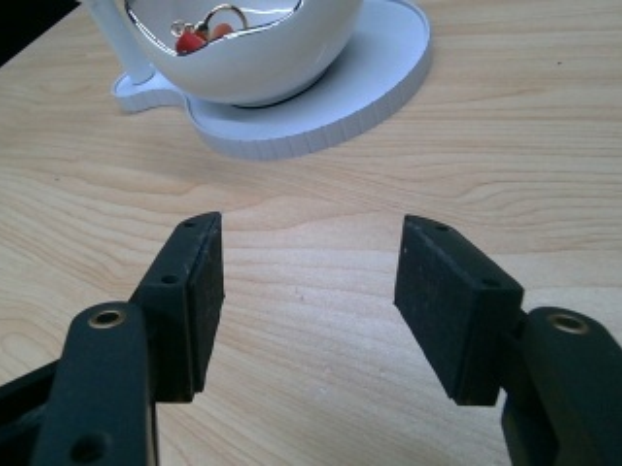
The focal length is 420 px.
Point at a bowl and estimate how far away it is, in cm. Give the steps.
Location: (255, 59)
Opposite edges: (144, 53), (339, 53)
Size in pixels = 339 - 144 = 195 px
Real size ≈ 10.7 cm
Depth = focal length × real size / size in pixels = 420 × 10.7 / 195 = 23.0 cm
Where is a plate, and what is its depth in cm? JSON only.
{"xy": [352, 92], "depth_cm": 24.1}
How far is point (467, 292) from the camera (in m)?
0.074
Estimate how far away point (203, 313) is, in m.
0.083
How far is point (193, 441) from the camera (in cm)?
15.9
